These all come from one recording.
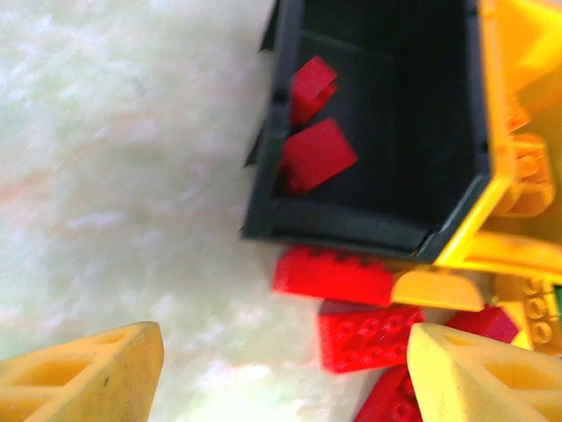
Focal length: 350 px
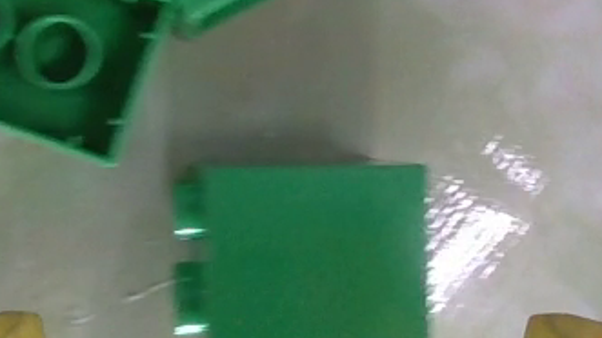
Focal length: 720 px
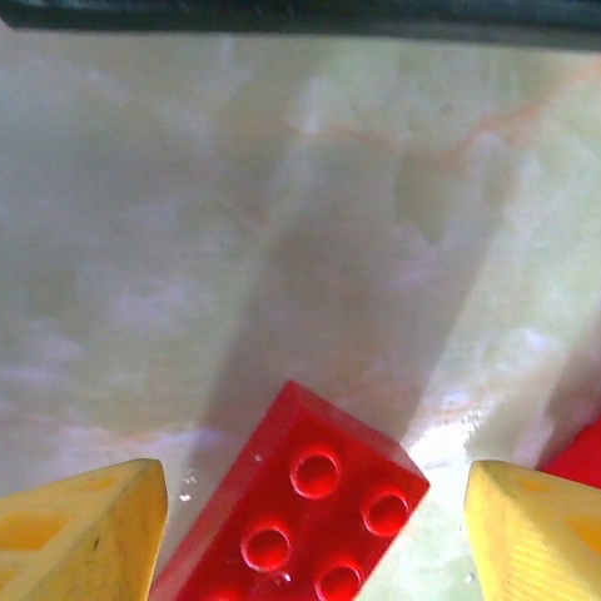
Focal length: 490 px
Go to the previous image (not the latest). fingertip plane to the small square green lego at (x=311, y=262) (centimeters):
2.1
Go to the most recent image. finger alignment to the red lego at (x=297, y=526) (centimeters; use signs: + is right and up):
-0.3, -1.0
